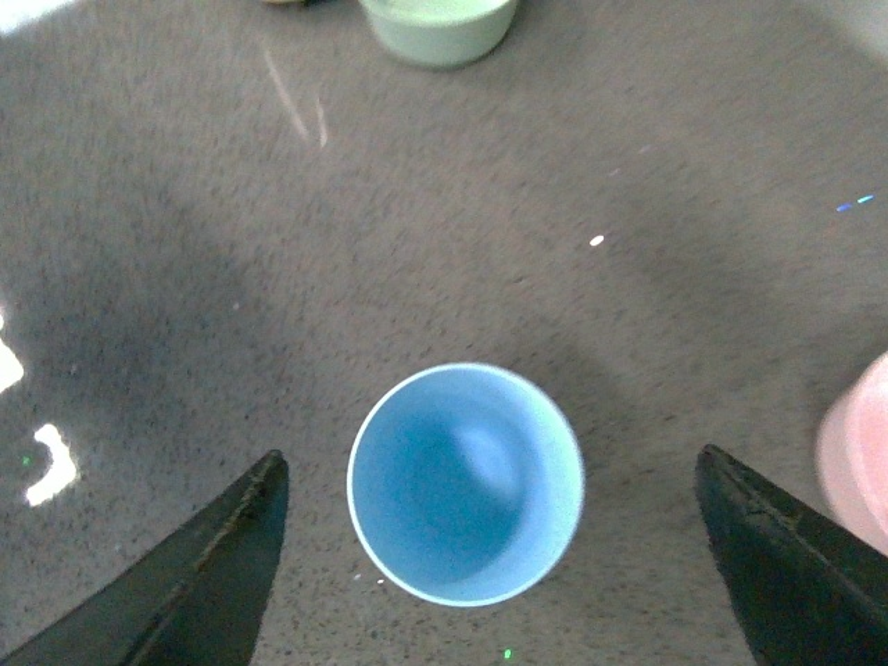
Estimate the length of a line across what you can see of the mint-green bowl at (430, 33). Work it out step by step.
True size: about 8.9 cm
Opposite edges: (375, 33), (504, 33)
Size in pixels = 504 - 375 = 129 px
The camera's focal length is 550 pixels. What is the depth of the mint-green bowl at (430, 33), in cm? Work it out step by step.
Distance = focal length * true size / size in pixels = 550 * 8.9 / 129 = 37.9 cm
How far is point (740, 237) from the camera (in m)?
0.337
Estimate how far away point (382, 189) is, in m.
0.345
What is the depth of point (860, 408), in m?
0.252
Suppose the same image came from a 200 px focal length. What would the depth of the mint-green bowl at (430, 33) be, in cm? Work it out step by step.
Distance = focal length * true size / size in pixels = 200 * 8.9 / 129 = 13.8 cm
